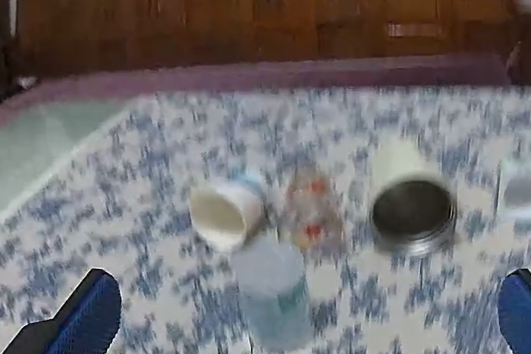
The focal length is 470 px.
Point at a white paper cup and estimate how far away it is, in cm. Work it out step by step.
Location: (225, 207)
Opposite edges: (191, 221), (265, 208)
Span in the image = sqrt((265 - 191)^2 + (221 - 208)^2) = 75 px
True span ≈ 8.6 cm
Depth = focal length * true span / span in the image = 470 * 8.6 / 75 = 53.9 cm
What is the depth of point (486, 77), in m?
1.277
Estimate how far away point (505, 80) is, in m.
1.234
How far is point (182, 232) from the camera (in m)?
0.543
